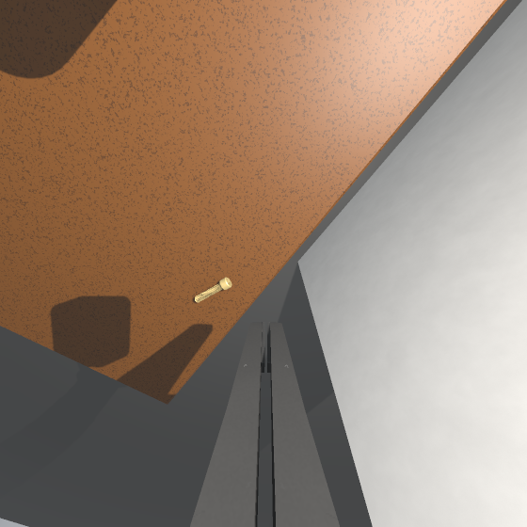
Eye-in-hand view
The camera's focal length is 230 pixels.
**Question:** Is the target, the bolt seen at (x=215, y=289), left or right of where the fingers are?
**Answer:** Left.

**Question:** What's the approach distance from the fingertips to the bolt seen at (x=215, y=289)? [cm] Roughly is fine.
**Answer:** Estimated 8 cm.

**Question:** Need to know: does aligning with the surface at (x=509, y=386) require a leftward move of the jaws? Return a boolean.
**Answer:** False

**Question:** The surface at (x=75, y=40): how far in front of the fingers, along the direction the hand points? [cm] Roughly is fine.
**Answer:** The surface at (x=75, y=40): 8 cm.

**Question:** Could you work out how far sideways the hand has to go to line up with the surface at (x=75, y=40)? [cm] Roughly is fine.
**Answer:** About 11 cm to the left.

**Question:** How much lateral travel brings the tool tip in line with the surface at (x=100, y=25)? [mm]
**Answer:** It comes to 96 mm to the left.

